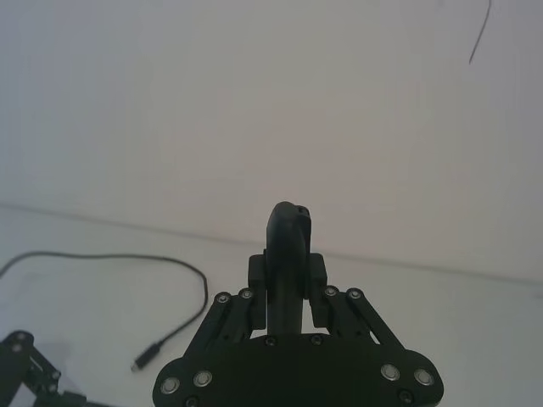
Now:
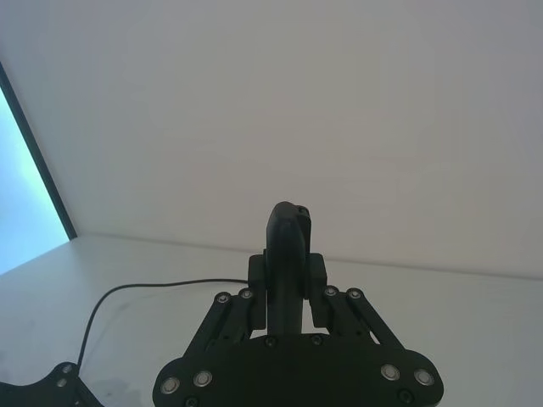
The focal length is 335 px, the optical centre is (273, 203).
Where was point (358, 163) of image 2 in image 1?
[286, 160]
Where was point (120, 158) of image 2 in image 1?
[43, 122]
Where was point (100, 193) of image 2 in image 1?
[12, 157]
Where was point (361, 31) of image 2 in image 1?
[302, 47]
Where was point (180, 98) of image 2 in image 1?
[123, 73]
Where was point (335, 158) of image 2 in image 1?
[267, 153]
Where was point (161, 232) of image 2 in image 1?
[80, 206]
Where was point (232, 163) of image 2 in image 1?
[169, 144]
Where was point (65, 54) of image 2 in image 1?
out of view
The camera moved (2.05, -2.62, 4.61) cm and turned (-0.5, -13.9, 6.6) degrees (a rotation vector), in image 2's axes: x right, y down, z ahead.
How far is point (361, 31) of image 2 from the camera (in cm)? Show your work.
Same point in image 1: (302, 47)
Lens distortion: small
Corrected for the turn = (302, 47) rotated by (0.5, 13.9, -6.6) degrees = (368, 29)
Disparity in x = 368 − 361 = 7 px, too small to triangulate
Estimated depth ≈ 40.0 cm
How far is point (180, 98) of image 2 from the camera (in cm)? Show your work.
Same point in image 1: (123, 73)
Lens distortion: small
Corrected for the turn = (123, 73) rotated by (0.5, 13.9, -6.6) degrees = (199, 92)
Disparity in x = 199 − 180 = 19 px
Pixels from centre = 199 − 273 = -74 px
Depth = (focal length × move right − pixels from centre × move ahead) ÷ disparity = (335 × 2.05 − (-74) × 4.61) ÷ 19 = (686.75 − (-341.14)) ÷ 19 = 1027.89 ÷ 19 = 54.1 cm
